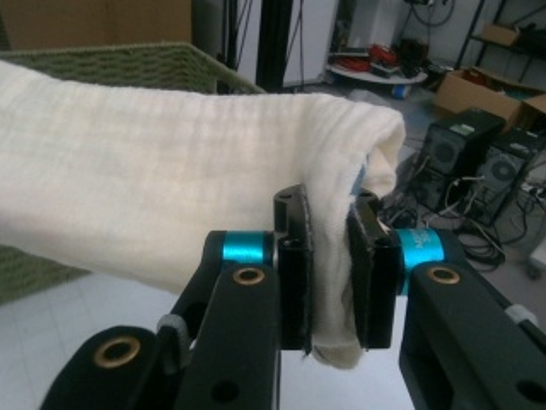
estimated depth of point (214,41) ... 2.19 m.
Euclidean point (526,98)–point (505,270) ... 1.35 m.
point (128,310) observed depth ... 0.31 m.
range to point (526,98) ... 2.16 m.
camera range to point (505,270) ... 1.37 m.
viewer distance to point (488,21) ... 2.67 m.
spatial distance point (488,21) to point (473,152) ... 1.83 m.
